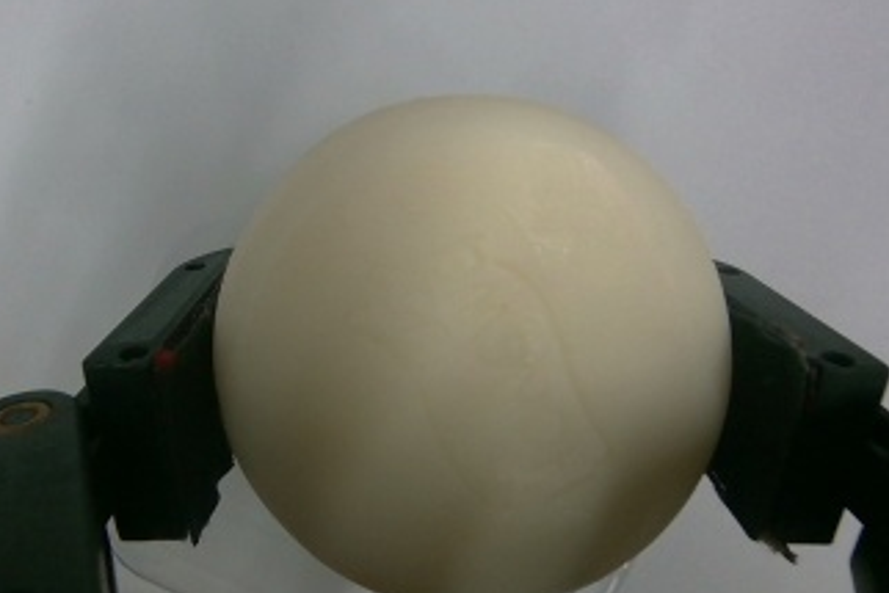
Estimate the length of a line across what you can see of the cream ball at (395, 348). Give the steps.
True span ≈ 6.5 cm
Endpoints: (216, 348), (727, 348)
Span in the image = 727 − 216 = 511 px
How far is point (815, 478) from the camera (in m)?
0.070
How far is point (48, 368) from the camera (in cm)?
16.6
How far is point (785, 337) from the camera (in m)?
0.071
